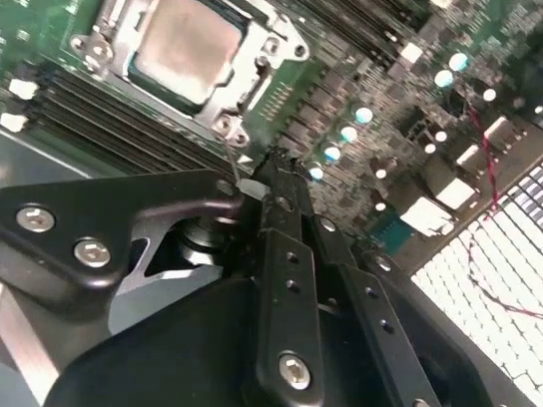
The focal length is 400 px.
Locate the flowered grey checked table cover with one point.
flowered grey checked table cover not found

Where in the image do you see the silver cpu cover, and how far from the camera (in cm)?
<273, 46>, 18.8cm

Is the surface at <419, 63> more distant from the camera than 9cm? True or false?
true

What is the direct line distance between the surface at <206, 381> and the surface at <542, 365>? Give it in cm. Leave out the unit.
14.0

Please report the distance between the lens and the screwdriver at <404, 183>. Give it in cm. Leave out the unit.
not in frame

